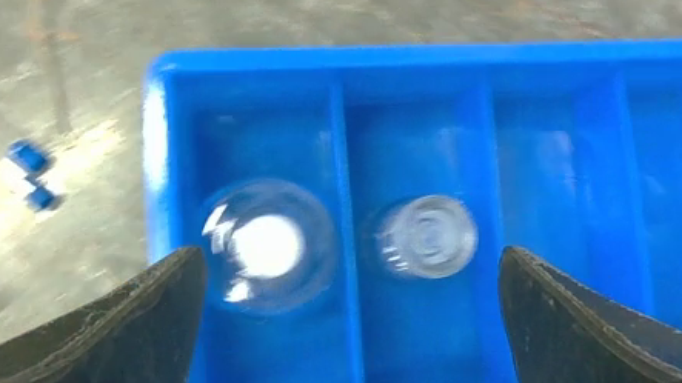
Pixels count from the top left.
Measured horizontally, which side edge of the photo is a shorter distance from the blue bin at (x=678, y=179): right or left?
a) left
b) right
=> b
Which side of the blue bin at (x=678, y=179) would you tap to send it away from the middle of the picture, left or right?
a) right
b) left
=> b
